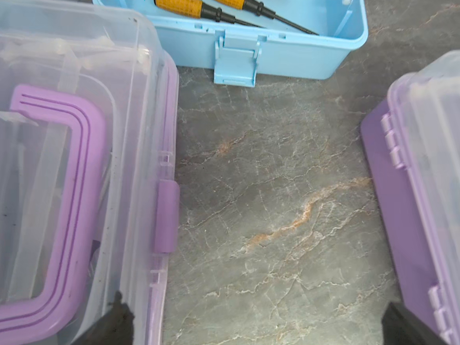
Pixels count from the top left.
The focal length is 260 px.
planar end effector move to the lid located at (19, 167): left by 13 cm and up by 2 cm
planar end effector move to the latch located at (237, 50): left by 1 cm and up by 7 cm
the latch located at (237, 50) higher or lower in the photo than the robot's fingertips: higher
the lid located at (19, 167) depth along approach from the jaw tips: 7 cm
